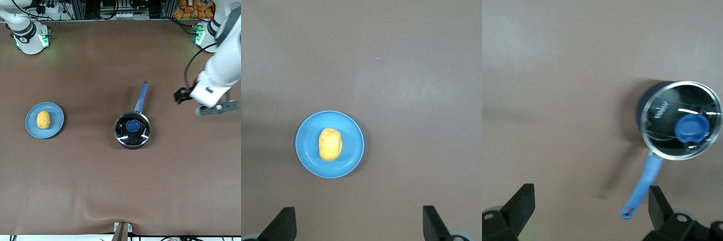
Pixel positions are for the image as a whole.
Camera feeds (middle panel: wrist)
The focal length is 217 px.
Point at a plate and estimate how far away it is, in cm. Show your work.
Location: (307, 145)
Endpoints: (295, 144), (363, 144)
Size in the image = 363 - 295 = 68 px
True size ≈ 19.8 cm
Depth = focal length × true size / size in the image = 217 × 19.8 / 68 = 63.2 cm
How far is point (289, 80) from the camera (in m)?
0.624
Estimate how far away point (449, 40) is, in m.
0.609
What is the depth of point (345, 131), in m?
0.634
